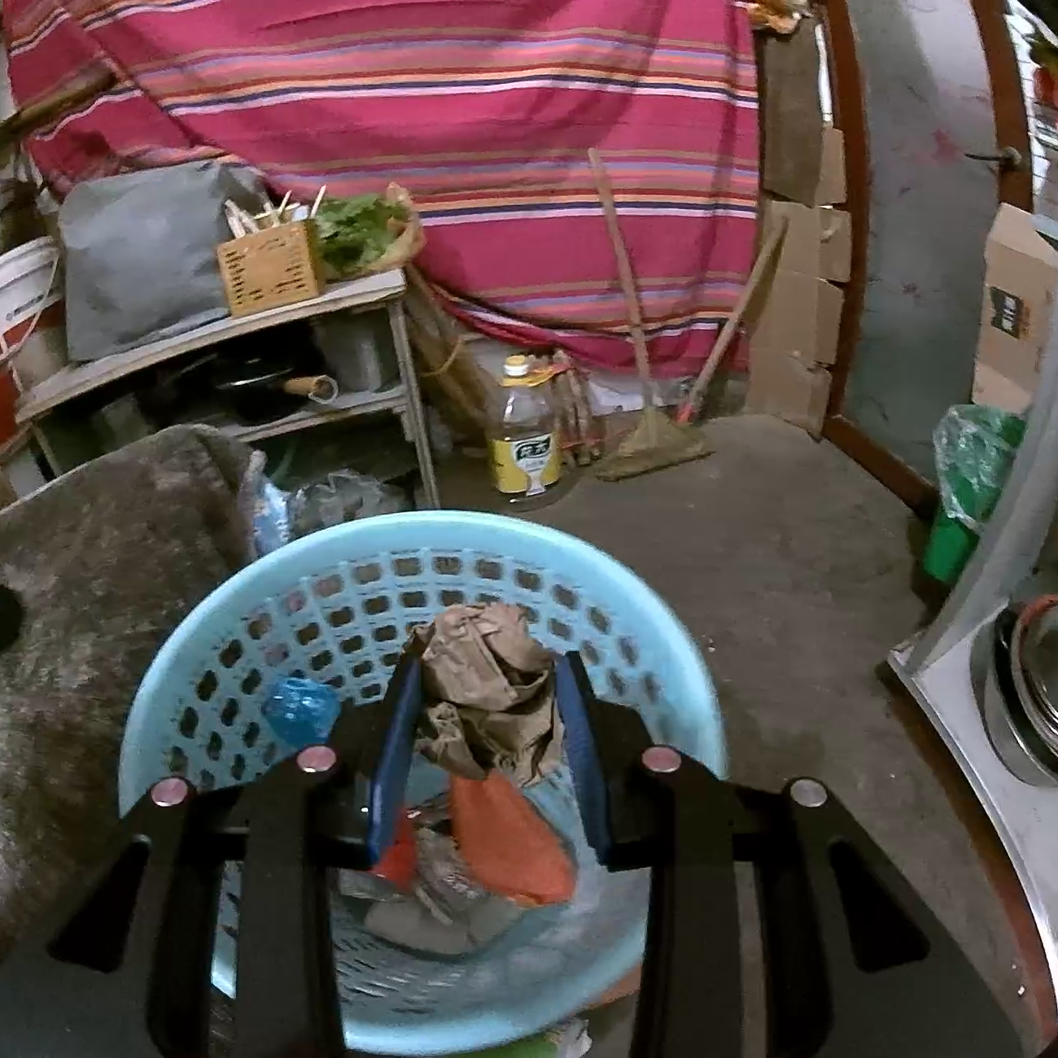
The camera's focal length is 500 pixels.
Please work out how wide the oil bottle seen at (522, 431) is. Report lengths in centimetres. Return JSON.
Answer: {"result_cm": 14.6}
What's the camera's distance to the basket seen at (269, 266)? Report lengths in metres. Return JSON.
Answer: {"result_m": 0.642}
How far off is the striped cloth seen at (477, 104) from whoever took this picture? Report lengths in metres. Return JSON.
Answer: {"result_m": 0.789}
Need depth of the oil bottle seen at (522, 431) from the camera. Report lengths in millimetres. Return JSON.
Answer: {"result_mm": 1047}
